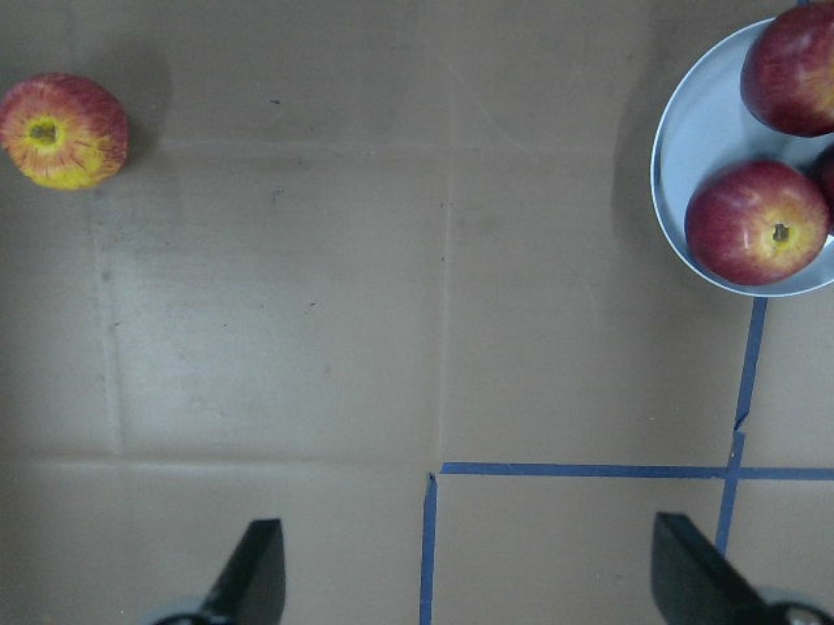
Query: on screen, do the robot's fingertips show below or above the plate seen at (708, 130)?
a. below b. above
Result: a
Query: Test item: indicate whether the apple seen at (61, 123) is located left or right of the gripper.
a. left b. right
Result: a
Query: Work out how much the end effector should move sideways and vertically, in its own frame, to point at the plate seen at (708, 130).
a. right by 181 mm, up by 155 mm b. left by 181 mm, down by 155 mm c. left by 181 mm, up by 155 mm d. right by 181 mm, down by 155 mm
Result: a
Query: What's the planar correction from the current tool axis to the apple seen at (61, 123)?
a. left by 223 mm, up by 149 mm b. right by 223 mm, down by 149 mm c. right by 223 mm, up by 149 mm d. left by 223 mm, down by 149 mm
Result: a
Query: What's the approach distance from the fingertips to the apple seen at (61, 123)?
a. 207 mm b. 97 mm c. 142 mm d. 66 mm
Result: a
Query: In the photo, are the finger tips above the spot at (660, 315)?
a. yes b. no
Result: b
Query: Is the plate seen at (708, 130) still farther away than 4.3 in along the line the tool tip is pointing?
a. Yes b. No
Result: a
